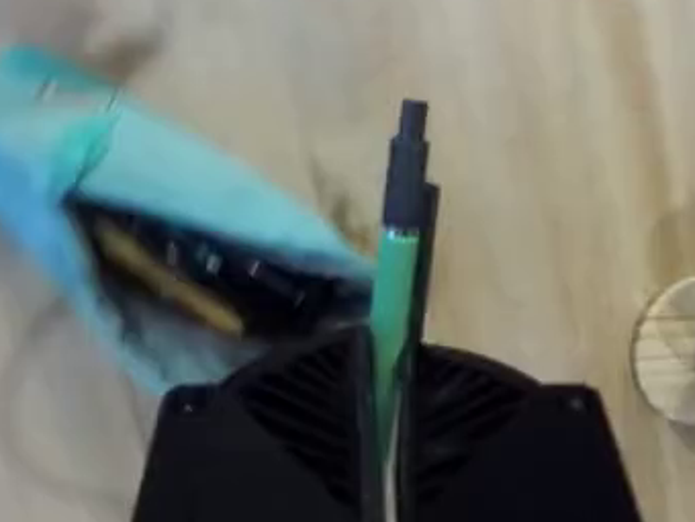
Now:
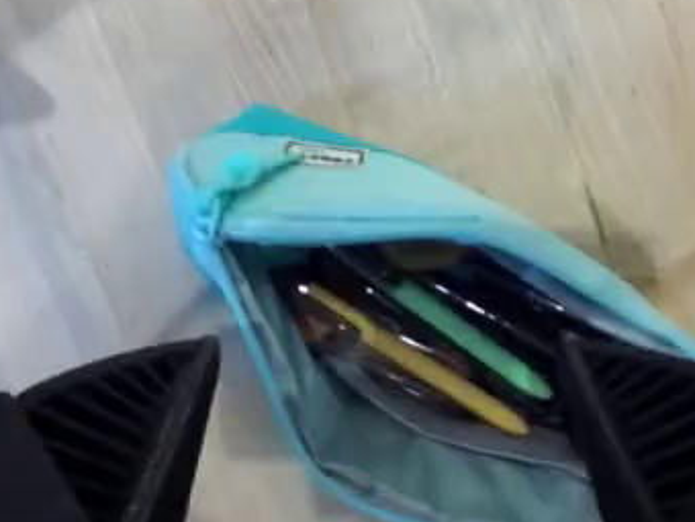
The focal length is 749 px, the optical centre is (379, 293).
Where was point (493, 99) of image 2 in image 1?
[240, 73]
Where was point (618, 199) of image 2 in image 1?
[335, 168]
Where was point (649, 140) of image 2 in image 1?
[362, 124]
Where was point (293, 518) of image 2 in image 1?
[36, 414]
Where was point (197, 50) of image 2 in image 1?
out of view
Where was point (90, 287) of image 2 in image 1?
out of view
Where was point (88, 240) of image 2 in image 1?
out of view
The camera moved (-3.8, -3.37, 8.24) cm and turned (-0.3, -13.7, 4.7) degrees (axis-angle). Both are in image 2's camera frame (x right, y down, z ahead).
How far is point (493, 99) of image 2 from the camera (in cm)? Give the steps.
Match in image 1: (240, 73)
Lens distortion: small
With the camera's turn undone = (240, 73) rotated by (0.3, 13.7, -4.7) degrees = (403, 77)
Parallax in x = 403 − 493 = -90 px
Pixels from centre = 403 − 379 = 24 px
Depth = (focal length × move right − pixels from centre × move ahead) / parallax = (749 × (-3.8) − 24 × 8.24) / (-90) = (-2846.2 − 197.76) / (-90) = -3043.96 / (-90) = 33.8 cm
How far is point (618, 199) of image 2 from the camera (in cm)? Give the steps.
Match in image 1: (335, 168)
Lens distortion: small
With the camera's turn undone = (335, 168) rotated by (0.3, 13.7, -4.7) degrees = (505, 159)
Parallax in x = 505 − 618 = -113 px
Pixels from centre = 505 − 379 = 126 px
Depth = (focal length × move right − pixels from centre × move ahead) / parallax = (749 × (-3.8) − 126 × 8.24) / (-113) = (-2846.2 − 1038.24) / (-113) = -3884.44 / (-113) = 34.4 cm
